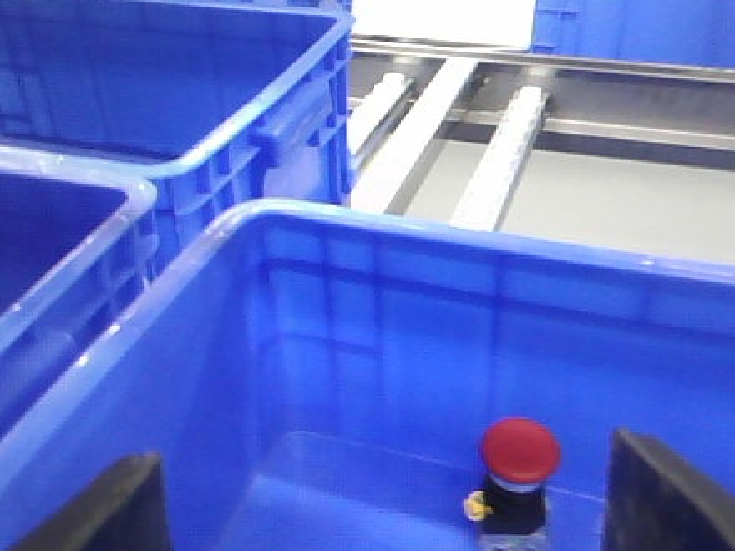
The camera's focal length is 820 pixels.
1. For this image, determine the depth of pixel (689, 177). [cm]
Roughly 90 centimetres.
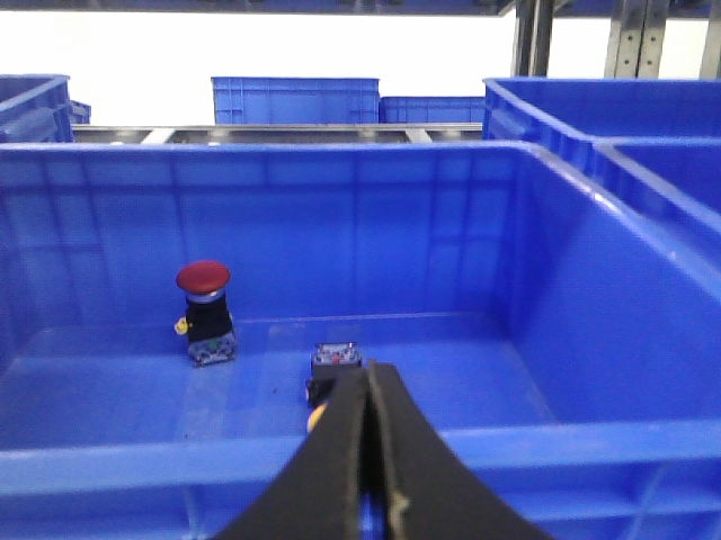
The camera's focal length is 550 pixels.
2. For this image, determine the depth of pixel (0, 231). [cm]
Roughly 41 centimetres.
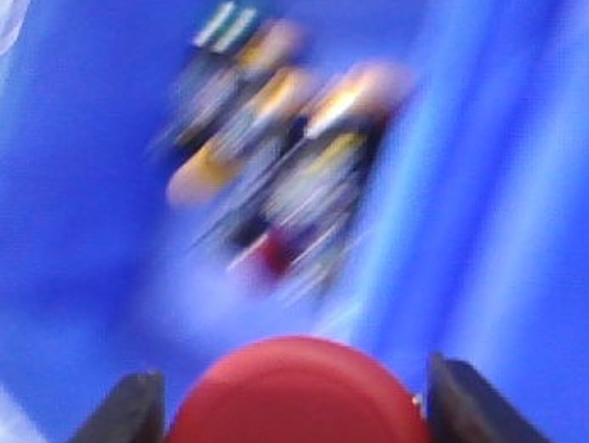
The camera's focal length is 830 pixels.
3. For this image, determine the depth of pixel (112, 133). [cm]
Roughly 63 centimetres.
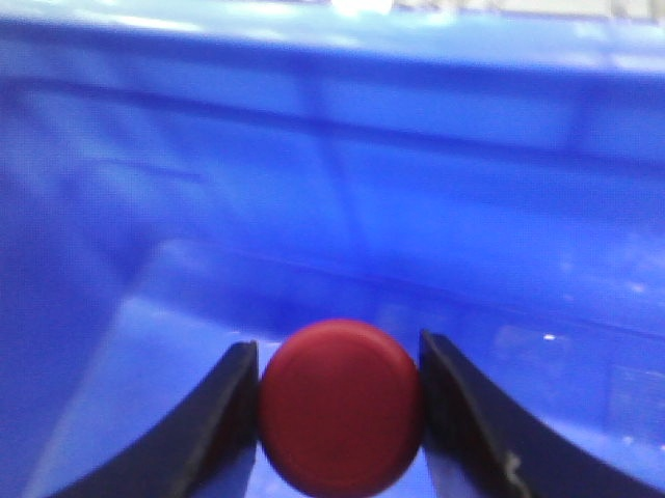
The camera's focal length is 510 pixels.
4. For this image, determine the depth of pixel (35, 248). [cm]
Roughly 22 centimetres.
